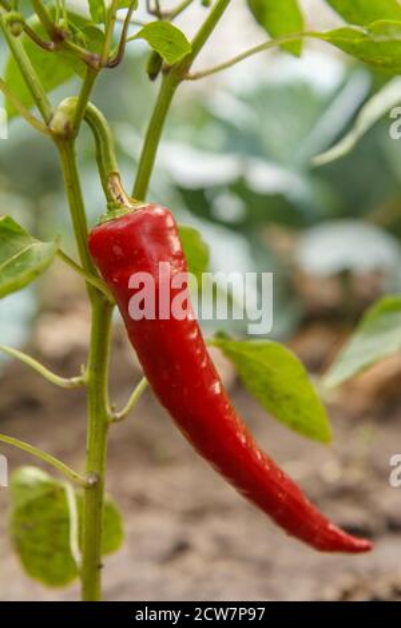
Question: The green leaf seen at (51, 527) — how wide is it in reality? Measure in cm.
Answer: 3.6

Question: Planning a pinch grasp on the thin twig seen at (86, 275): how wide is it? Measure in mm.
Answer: 2

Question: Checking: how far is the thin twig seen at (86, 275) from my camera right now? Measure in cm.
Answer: 43.4

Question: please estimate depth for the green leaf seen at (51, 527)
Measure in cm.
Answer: 52.2

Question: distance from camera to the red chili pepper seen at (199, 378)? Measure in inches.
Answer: 17.3

